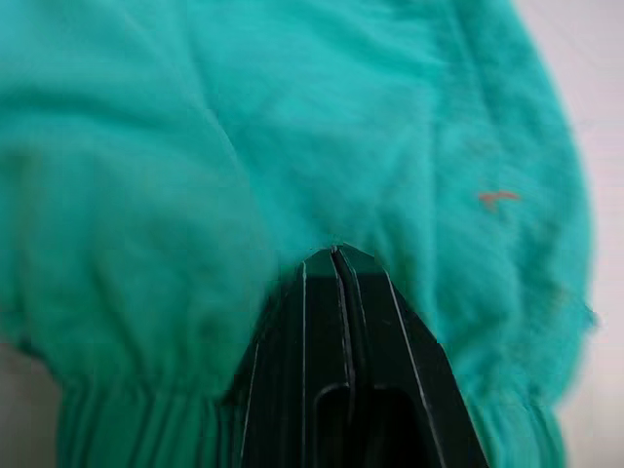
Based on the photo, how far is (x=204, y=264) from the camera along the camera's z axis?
0.254ft

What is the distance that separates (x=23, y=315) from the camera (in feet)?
0.227

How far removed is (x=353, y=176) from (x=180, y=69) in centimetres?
5.4

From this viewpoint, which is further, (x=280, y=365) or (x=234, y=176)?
(x=234, y=176)

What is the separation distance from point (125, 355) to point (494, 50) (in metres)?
0.150

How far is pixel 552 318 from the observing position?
9.2cm

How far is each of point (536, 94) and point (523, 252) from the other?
0.067 m

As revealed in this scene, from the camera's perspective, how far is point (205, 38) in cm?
11.1

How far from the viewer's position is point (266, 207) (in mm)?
96

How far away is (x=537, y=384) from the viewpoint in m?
0.085

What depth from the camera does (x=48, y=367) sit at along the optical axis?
0.224 feet

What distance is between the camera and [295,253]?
9.2 cm

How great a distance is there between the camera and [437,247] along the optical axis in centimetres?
9.5

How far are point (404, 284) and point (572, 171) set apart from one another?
7.3 centimetres

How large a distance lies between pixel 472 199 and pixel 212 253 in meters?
0.071

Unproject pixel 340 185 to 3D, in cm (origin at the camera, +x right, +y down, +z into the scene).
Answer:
(0.7, -1.2, 9.9)

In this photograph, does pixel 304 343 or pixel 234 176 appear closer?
pixel 304 343

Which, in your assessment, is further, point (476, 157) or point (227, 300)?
point (476, 157)

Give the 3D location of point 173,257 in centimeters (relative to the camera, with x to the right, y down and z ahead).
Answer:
(-2.8, 0.5, 7.6)

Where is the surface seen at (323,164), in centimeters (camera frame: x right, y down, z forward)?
(0.2, -1.7, 10.1)
